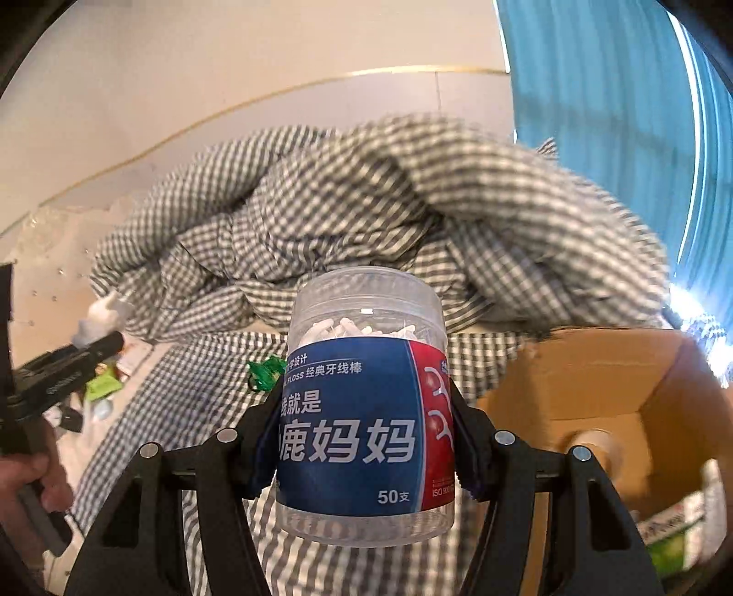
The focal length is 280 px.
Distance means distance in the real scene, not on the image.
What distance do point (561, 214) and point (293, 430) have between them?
294 millimetres

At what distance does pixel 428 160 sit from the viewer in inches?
11.86

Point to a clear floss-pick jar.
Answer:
(367, 413)

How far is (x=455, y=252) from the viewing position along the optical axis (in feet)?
1.291

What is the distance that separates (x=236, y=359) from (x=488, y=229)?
0.476 meters

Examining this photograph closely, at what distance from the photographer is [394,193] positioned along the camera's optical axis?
36.4 centimetres

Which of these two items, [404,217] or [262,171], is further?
[262,171]

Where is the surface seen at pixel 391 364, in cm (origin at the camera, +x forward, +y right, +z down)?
(7.5, 0.6, 1.5)

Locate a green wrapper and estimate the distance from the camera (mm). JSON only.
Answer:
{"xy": [264, 372], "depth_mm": 412}

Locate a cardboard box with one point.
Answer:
(609, 381)

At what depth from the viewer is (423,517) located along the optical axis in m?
0.057

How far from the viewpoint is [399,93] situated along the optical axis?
0.927 m

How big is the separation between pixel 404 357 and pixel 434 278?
36.7 cm

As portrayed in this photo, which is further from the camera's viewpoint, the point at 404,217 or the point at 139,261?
the point at 139,261

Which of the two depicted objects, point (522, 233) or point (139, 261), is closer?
point (522, 233)

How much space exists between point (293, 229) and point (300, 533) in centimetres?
41.2

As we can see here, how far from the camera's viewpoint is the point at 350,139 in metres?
0.335

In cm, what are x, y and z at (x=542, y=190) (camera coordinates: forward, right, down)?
(23.2, 18.1, -12.0)

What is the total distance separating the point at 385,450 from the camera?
6.4 centimetres

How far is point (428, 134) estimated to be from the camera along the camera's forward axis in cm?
28.8
